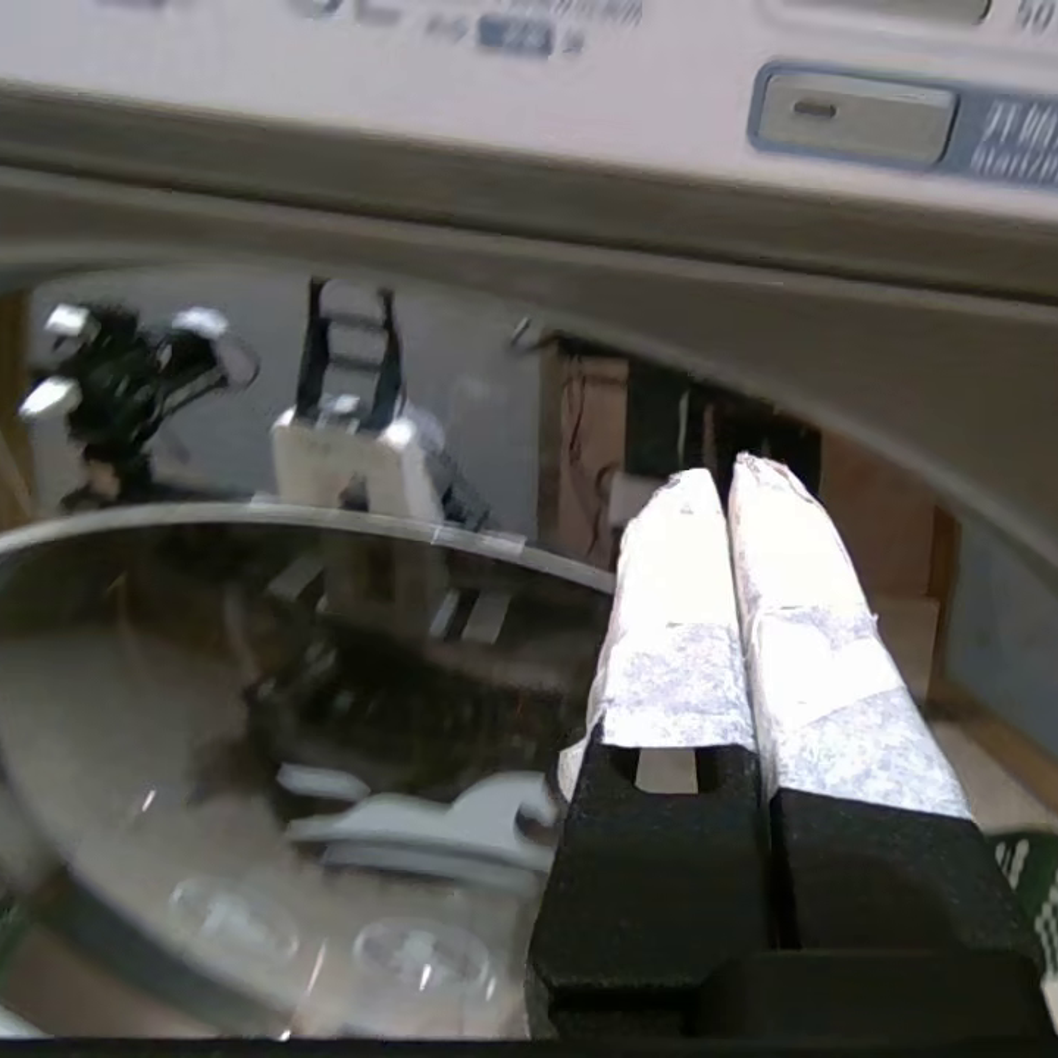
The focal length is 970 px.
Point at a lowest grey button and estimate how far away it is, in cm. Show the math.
Location: (841, 115)
Edge pixels: (762, 104), (950, 130)
Apparent size = √((950 - 762)² + (130 - 104)²) = 190 px
Real size ≈ 3.0 cm
Depth = focal length · real size / apparent size = 970 · 3.0 / 190 = 15.3 cm
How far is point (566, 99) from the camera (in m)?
0.150
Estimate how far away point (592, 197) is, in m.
0.160
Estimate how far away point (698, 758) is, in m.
0.084
